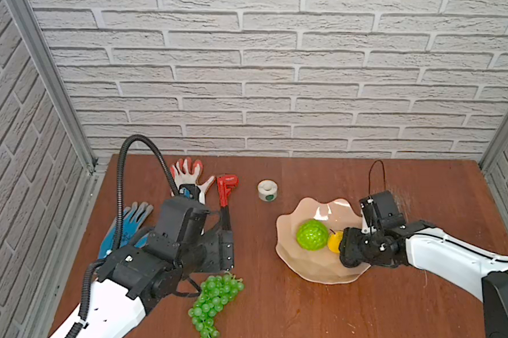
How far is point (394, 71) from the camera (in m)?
1.062
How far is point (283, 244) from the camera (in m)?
0.998
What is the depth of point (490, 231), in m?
1.103
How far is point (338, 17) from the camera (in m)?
0.950
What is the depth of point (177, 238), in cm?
56.7
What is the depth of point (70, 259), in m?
1.036
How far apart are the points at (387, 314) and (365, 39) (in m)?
0.649
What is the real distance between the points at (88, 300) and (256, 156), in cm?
83.7
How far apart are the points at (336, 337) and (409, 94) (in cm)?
66.4
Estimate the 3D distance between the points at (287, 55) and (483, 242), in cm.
69.5
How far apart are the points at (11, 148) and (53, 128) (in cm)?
21.2
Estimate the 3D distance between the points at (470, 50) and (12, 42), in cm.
105.7
